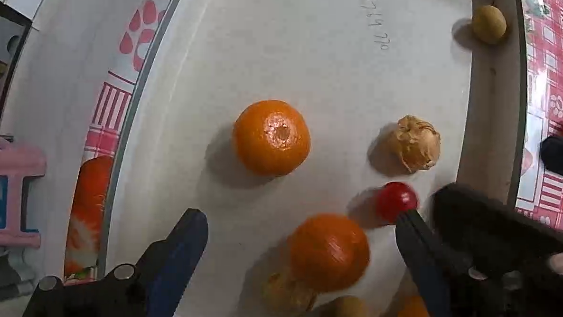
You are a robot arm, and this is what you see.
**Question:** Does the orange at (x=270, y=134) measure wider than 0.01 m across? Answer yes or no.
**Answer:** yes

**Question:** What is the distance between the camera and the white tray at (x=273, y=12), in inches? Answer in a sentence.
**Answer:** The z-distance from the camera to the white tray at (x=273, y=12) is 6.9 in.

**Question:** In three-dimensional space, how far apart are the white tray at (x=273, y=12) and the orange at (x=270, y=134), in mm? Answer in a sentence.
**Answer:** The direct distance between the white tray at (x=273, y=12) and the orange at (x=270, y=134) works out to 89 mm.

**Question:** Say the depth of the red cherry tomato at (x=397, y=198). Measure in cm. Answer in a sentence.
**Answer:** The z-distance from the camera to the red cherry tomato at (x=397, y=198) is 14.0 cm.

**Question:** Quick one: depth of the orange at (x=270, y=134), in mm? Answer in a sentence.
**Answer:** From the lens, the orange at (x=270, y=134) is about 133 mm away.

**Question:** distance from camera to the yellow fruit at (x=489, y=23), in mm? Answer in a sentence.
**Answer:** In camera coordinates, the yellow fruit at (x=489, y=23) has a depth of 150 mm.

